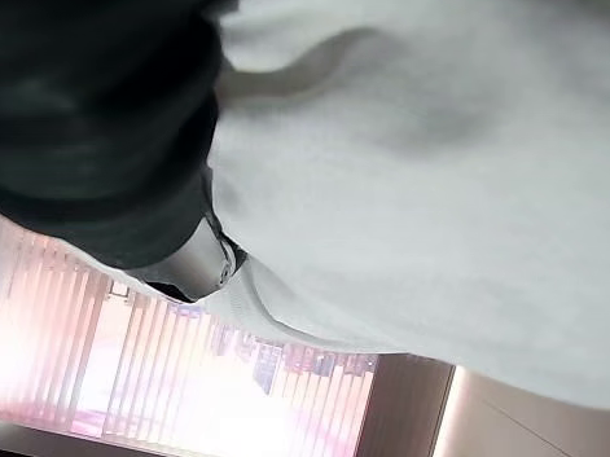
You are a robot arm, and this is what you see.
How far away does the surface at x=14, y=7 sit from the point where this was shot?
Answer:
about 10 cm
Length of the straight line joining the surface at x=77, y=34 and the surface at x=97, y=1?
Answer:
about 1 cm
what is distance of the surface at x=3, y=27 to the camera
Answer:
about 10 cm
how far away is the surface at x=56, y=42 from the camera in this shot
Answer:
about 11 cm
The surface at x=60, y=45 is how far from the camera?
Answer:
about 11 cm
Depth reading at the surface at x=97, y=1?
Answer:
about 11 cm
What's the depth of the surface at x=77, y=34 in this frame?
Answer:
about 11 cm
